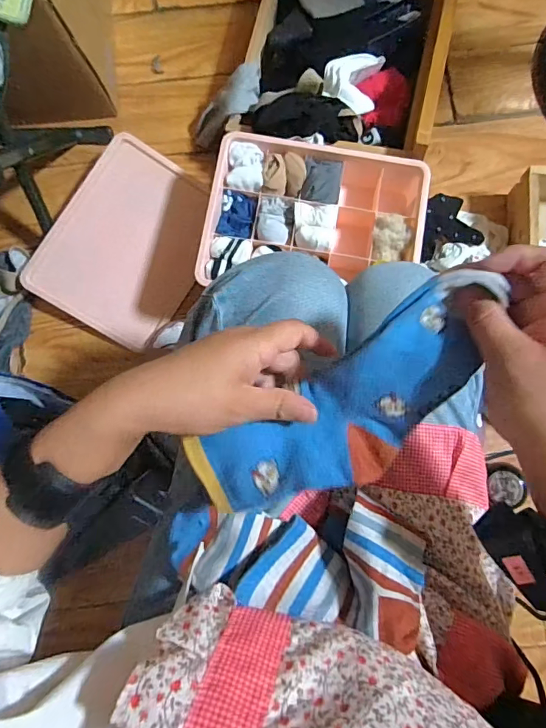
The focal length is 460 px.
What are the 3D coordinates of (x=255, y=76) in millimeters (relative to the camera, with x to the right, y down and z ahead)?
(-29, -472, 724)

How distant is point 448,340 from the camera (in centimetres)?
28.6

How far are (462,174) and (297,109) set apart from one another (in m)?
0.339

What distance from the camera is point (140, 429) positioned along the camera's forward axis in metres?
0.274

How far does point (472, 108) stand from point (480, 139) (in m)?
0.061

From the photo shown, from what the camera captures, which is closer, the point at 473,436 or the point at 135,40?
the point at 473,436

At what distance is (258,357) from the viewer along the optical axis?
0.294m

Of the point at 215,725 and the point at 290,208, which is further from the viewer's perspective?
the point at 290,208

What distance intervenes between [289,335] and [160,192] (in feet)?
1.863

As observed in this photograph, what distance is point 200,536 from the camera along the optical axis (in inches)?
15.53

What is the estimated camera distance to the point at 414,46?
2.530 ft

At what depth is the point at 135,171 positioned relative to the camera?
0.761 m

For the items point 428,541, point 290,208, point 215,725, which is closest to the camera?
point 215,725

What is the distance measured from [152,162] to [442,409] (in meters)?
0.632

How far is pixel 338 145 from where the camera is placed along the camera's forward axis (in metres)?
0.678

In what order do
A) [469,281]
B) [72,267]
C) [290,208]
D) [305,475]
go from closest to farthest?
1. [469,281]
2. [305,475]
3. [290,208]
4. [72,267]

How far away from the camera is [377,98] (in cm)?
72.0

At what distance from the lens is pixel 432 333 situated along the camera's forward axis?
11.17 inches

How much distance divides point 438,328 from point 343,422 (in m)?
0.091

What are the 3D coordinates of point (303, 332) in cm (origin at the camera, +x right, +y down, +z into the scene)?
(2.2, -2.2, 31.7)

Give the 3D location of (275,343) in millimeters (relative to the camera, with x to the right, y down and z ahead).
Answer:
(2, -14, 303)

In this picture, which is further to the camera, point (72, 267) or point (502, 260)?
point (72, 267)

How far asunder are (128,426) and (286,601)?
0.636 ft
